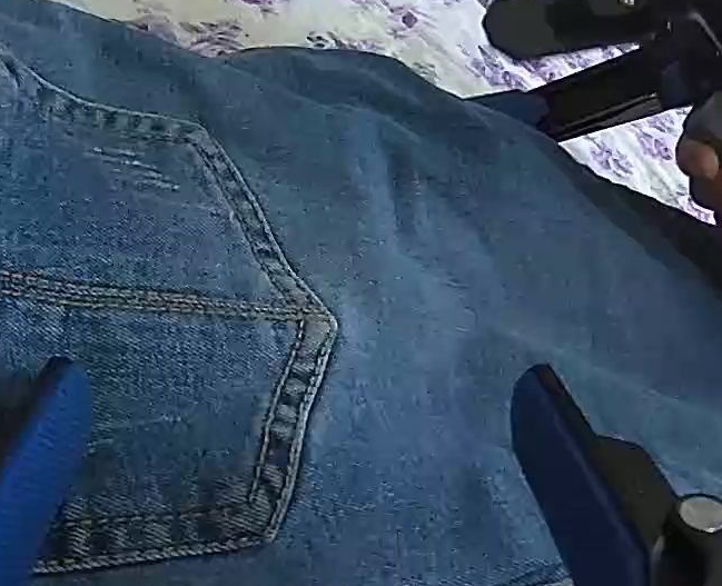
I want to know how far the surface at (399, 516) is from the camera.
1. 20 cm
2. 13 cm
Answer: 2. 13 cm
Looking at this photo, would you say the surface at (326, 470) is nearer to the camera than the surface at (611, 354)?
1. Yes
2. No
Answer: 1. Yes
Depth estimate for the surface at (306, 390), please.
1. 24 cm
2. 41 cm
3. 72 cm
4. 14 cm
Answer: 4. 14 cm
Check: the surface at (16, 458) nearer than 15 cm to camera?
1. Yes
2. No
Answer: 1. Yes
